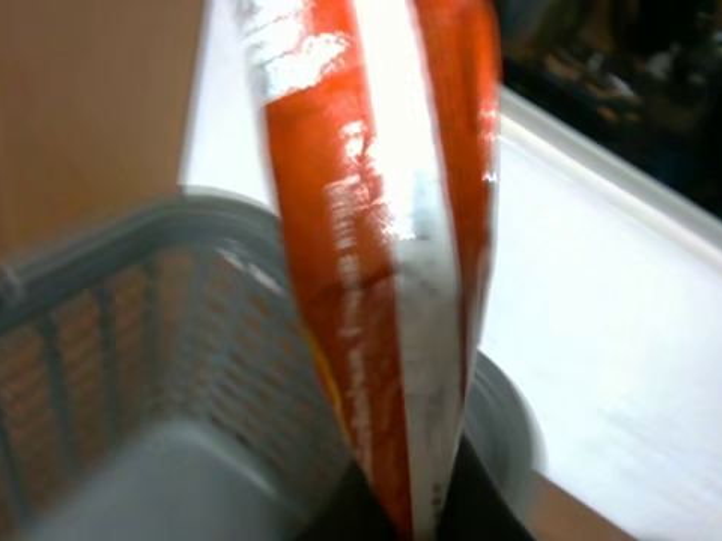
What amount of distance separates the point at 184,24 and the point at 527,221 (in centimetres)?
41.8

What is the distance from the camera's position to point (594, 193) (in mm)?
445

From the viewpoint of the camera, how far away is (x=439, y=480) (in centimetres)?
7.1

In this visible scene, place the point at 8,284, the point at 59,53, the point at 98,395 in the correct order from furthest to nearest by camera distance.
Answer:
the point at 59,53 > the point at 98,395 > the point at 8,284

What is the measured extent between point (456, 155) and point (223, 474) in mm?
472

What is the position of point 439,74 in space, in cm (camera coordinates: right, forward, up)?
(1.1, 7.0, 2.8)

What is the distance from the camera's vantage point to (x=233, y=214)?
358 mm

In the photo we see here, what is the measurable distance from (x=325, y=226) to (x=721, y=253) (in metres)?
0.488

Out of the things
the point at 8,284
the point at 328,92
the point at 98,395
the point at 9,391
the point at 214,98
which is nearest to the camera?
the point at 328,92

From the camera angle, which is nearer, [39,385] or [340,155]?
[340,155]

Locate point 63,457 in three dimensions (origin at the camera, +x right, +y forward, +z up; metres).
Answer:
(-0.216, 0.376, -0.137)

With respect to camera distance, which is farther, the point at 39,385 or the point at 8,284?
the point at 39,385

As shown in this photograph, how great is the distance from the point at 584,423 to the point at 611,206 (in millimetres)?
270

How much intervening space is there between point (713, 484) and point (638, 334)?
0.211 metres

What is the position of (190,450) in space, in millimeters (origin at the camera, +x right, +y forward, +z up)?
(-160, 476, -170)

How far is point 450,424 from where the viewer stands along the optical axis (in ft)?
0.241

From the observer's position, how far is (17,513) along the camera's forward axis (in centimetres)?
36.3

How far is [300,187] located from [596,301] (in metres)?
0.485

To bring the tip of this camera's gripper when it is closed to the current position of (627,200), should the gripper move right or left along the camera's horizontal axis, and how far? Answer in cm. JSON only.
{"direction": "right", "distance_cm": 24.3}

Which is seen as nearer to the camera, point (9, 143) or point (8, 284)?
point (8, 284)

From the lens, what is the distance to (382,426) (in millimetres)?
71

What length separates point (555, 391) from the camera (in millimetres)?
557

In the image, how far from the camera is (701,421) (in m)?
0.484

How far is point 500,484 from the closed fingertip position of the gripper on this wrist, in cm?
23.0

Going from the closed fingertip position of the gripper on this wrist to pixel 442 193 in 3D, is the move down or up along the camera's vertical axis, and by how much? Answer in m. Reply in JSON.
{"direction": "up", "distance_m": 0.045}

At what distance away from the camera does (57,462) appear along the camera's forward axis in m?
0.373

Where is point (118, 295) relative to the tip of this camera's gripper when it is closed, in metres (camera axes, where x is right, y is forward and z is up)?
(-0.165, 0.236, 0.018)
